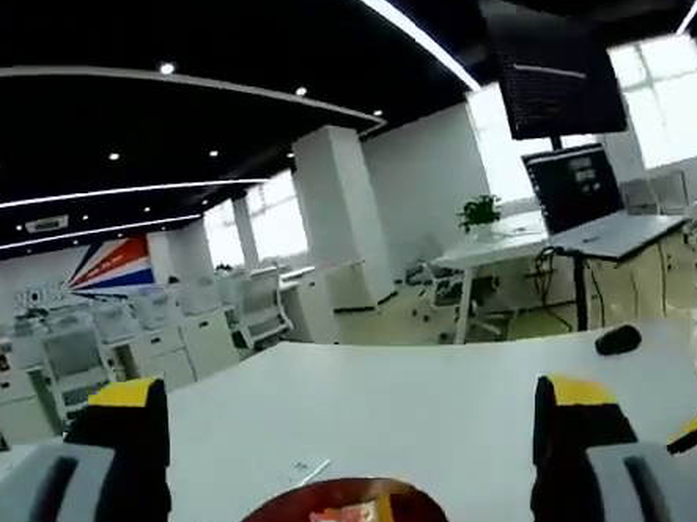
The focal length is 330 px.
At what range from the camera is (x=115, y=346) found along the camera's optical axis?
170.2cm

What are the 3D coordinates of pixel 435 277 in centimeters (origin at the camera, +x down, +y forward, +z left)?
(13.3, 247.9, -65.8)

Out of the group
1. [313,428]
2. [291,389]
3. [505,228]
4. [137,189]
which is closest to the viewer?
[313,428]

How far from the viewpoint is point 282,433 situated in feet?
1.873

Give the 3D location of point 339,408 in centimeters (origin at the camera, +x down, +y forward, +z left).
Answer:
(30.1, 63.0, 1.9)

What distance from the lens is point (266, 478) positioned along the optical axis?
1.415ft

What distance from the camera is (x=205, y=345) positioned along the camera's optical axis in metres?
2.220

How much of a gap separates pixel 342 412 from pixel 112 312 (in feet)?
6.149

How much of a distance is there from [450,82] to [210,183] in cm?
422.8

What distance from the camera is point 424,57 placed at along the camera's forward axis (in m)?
3.319

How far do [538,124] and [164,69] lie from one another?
8.519ft

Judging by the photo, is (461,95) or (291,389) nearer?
(291,389)

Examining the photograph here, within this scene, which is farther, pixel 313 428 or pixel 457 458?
pixel 313 428

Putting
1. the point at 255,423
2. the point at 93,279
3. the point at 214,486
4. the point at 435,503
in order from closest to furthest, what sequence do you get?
the point at 435,503
the point at 214,486
the point at 255,423
the point at 93,279

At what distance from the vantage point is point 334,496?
0.958 ft

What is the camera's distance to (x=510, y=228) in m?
2.646

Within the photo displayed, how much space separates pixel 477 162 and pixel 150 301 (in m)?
4.379

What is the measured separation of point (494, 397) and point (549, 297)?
110.88 inches

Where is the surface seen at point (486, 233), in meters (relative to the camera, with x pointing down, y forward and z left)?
(-0.217, 2.676, -1.189)

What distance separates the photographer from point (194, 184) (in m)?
5.100

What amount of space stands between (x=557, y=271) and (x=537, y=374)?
2675 millimetres

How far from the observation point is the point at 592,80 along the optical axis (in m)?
0.665

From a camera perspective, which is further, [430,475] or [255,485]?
[255,485]
